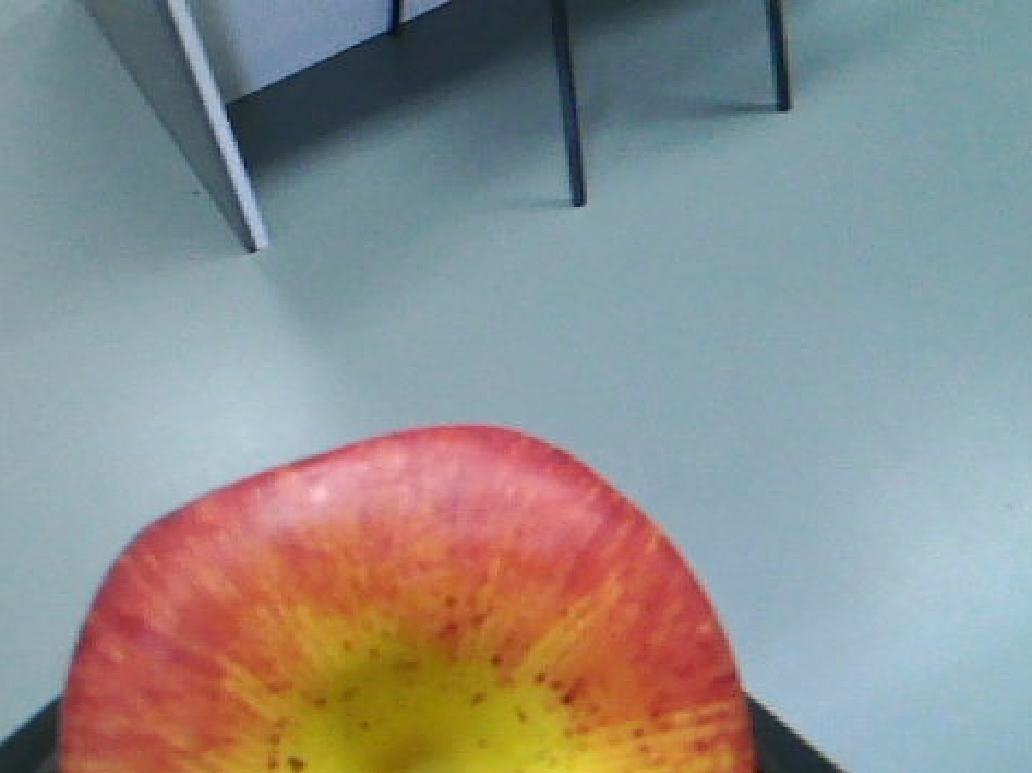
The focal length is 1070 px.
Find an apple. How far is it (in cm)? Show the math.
Position in the image: (409, 769)
Edge pixels: (62, 736), (749, 736)
Span in the image = 749 - 62 = 687 px
Real span ~ 6.3 cm
Depth = focal length * real span / span in the image = 1070 * 6.3 / 687 = 9.8 cm
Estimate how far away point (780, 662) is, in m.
1.187
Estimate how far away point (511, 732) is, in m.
0.100
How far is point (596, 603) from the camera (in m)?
0.102
